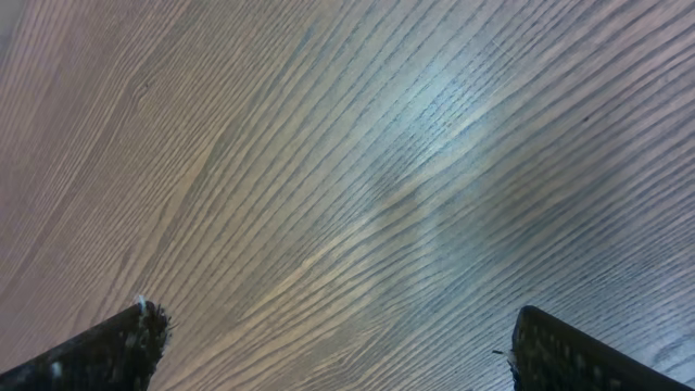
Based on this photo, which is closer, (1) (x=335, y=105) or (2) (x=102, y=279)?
(1) (x=335, y=105)

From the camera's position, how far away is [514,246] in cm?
21.7

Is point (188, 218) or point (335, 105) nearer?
point (335, 105)

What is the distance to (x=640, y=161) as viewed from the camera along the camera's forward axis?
189 mm

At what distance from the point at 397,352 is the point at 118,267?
0.925ft

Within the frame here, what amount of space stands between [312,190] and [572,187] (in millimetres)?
167

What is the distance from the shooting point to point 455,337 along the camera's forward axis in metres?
0.24

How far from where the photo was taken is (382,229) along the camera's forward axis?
0.25 meters

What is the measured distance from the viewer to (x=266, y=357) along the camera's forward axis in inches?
11.59

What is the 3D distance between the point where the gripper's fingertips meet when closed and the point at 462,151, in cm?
15.9

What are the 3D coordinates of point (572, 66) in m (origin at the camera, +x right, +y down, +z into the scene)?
(0.128, -0.071, 0.195)

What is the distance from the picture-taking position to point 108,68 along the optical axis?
32.2 cm

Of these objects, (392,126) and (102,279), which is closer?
(392,126)

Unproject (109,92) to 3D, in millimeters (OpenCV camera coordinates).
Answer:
(-219, -94, 325)

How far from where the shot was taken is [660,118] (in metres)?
0.18

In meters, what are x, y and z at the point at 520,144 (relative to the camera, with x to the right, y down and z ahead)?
(0.105, -0.029, 0.209)

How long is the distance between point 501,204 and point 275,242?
16.6cm

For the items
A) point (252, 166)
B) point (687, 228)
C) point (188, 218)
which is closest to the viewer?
point (687, 228)

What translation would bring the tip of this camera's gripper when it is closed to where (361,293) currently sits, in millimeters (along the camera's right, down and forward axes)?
(12, 38, 162)

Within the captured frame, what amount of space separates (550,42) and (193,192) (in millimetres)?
280

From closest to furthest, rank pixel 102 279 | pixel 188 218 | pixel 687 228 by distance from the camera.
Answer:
1. pixel 687 228
2. pixel 188 218
3. pixel 102 279

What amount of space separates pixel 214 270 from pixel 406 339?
0.17m

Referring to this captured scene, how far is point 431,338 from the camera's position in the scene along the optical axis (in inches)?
9.54

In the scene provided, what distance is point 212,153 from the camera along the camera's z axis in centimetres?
29.0

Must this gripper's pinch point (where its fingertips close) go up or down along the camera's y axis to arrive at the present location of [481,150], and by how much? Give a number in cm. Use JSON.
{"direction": "up", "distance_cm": 6.2}

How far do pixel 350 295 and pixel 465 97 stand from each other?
0.16 meters

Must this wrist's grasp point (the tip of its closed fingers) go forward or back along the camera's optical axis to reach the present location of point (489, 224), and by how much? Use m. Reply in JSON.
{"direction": "forward", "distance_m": 0.126}
